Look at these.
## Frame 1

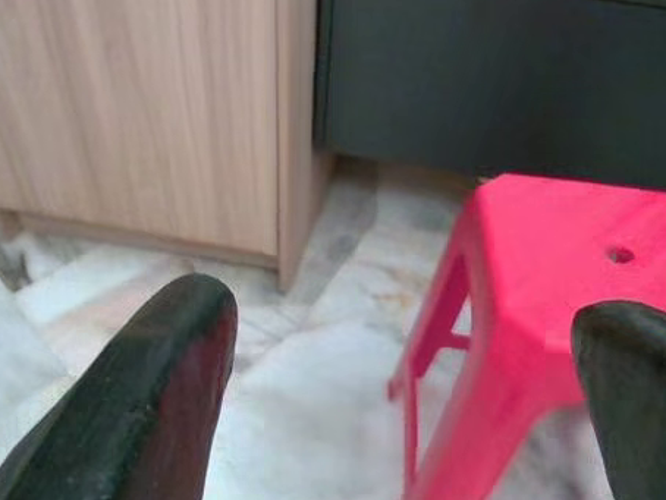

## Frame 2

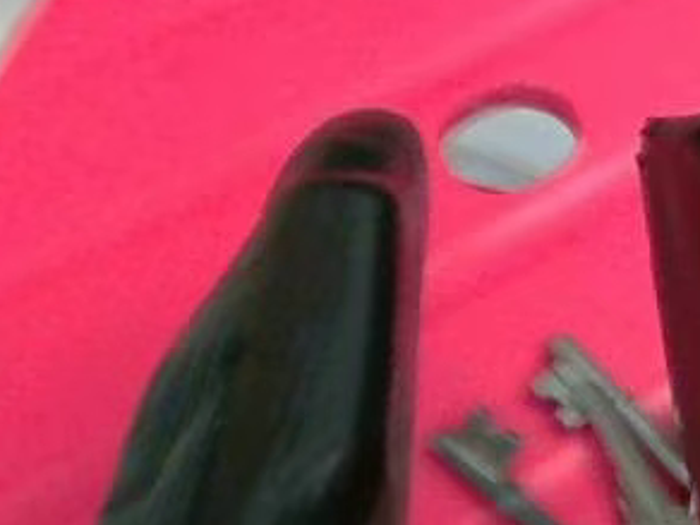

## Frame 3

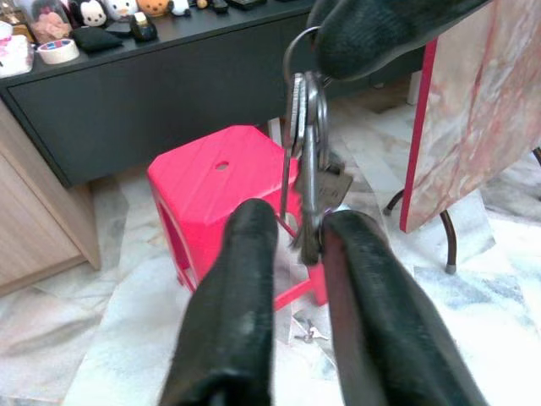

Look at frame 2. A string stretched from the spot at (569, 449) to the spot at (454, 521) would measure 0.024 m.
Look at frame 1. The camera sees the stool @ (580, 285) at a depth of 0.528 m.
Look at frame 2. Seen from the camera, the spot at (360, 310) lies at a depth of 0.065 m.
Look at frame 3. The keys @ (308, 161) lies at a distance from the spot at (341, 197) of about 0.030 m.
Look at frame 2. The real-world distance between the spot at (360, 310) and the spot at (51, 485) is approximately 0.145 m.
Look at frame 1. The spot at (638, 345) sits 0.080 m from the camera.
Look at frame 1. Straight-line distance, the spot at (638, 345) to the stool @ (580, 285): 0.483 m.
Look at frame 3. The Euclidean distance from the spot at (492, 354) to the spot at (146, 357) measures 0.842 m.
